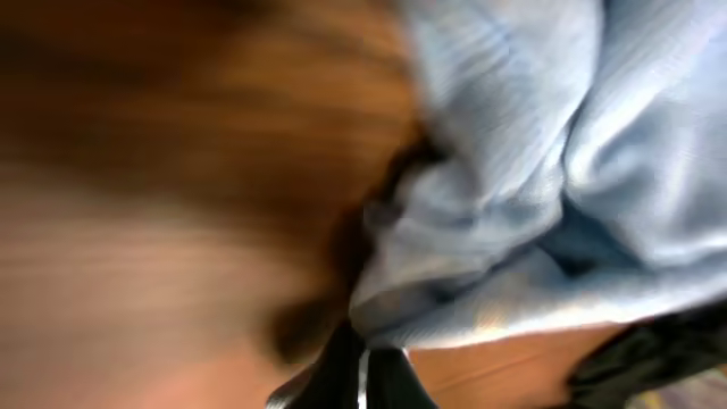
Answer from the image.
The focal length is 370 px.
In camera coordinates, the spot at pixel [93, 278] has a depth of 68 mm.
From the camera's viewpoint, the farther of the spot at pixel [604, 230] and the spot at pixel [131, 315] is the spot at pixel [604, 230].
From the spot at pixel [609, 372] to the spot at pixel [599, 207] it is 244 mm.
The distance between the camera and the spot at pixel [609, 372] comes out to 289 mm.
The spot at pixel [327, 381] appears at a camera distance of 62 mm.
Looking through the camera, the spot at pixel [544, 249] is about 123 mm away.
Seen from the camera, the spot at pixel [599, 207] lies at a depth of 120 mm.
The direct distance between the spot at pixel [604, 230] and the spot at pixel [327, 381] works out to 110 mm.
